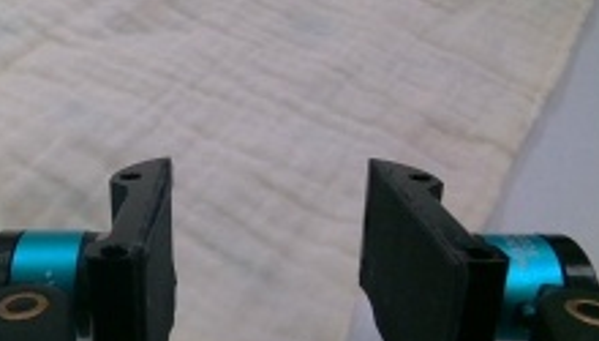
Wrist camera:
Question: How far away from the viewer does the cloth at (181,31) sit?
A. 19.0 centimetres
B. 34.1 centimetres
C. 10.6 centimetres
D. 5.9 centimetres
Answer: A

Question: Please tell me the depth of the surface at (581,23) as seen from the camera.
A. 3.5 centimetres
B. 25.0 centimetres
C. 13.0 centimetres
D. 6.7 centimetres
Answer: B

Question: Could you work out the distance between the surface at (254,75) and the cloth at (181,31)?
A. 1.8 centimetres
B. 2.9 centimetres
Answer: B

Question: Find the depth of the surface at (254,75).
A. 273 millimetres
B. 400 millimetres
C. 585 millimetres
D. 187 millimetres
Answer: D

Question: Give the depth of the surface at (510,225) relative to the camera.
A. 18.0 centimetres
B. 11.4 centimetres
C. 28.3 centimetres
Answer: A

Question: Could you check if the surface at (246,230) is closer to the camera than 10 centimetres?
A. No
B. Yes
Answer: A

